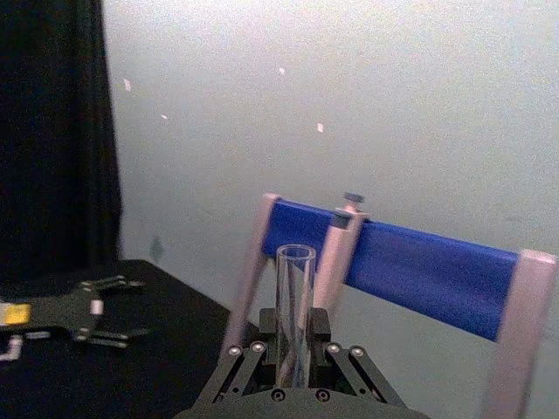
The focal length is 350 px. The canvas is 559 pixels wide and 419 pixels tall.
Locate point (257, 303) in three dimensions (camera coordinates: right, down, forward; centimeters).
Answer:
(-3.7, 17.1, 62.9)

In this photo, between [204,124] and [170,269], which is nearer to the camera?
[204,124]

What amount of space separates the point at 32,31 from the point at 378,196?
88.8 cm

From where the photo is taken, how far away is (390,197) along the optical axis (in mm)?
432

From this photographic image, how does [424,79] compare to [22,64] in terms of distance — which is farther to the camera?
[22,64]

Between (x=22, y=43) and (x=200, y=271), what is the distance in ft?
2.211

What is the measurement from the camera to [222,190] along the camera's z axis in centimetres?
66.2

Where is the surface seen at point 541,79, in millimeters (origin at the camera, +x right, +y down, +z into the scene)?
(245, -121, 317)

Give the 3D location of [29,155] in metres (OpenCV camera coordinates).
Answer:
(-0.612, -0.133, 0.840)

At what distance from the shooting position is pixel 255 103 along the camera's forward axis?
0.571 m

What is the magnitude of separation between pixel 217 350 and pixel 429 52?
512 millimetres

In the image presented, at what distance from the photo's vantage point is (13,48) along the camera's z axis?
0.782m

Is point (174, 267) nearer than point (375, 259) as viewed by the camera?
No

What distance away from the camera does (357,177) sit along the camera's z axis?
46.0cm

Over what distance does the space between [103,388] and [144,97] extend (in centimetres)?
62.8

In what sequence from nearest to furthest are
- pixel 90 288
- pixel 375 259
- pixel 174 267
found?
pixel 375 259 < pixel 90 288 < pixel 174 267

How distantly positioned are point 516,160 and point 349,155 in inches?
7.47

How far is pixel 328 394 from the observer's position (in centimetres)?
10.1

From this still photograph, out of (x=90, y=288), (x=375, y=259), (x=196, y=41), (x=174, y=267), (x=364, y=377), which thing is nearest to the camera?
(x=364, y=377)

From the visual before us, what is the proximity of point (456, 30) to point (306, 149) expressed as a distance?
234 mm

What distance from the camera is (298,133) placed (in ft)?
1.704

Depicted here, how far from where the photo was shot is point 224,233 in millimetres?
672

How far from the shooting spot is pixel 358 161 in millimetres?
457
